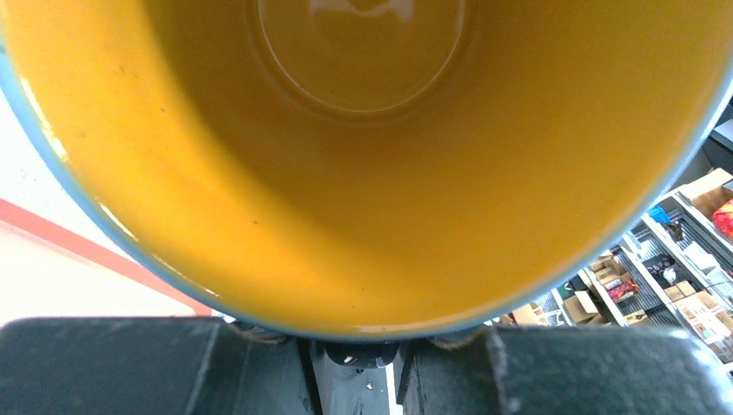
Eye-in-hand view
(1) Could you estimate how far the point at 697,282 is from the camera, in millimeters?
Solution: 3077 mm
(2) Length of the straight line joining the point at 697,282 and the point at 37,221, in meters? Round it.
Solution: 4.15 m
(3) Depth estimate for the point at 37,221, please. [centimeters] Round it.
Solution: 29 cm
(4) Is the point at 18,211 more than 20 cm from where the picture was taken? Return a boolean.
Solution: true
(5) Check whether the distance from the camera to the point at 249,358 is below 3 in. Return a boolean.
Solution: true
